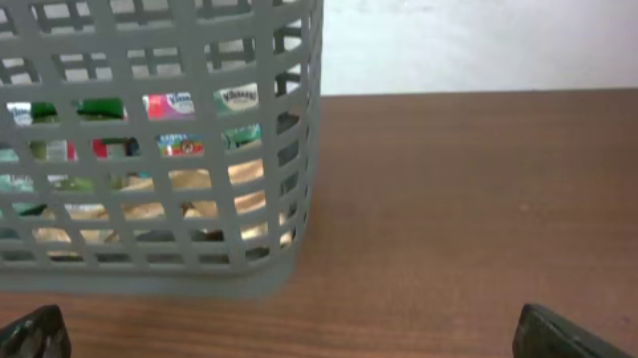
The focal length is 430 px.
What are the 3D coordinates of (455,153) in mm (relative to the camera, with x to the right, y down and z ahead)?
(147, -28, 475)

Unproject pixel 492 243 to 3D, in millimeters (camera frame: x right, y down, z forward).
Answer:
(140, 52, 358)

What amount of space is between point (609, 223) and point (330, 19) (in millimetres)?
383

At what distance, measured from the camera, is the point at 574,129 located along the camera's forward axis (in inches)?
19.93

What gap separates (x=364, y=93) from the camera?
621 mm

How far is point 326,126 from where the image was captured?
54.1 centimetres

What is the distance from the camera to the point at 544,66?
0.58m

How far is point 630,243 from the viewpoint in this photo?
1.155 ft

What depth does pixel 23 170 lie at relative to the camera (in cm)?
23.6

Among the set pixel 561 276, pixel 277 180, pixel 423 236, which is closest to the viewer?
pixel 277 180

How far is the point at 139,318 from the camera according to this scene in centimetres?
30.7

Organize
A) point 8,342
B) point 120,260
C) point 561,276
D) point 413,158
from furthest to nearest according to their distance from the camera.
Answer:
point 413,158, point 561,276, point 120,260, point 8,342

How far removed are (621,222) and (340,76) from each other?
371 mm

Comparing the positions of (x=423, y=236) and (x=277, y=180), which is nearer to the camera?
(x=277, y=180)

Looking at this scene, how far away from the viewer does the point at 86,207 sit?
266 mm

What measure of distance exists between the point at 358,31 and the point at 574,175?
0.31 m

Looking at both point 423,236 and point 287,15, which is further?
point 423,236

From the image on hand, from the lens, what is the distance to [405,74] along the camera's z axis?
0.60 metres

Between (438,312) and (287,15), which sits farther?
(438,312)

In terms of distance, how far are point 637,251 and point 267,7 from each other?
0.34m

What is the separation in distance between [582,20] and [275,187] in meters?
0.50

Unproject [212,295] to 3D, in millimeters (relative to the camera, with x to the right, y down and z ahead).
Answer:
(-79, 86, 317)

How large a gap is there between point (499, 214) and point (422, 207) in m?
0.07
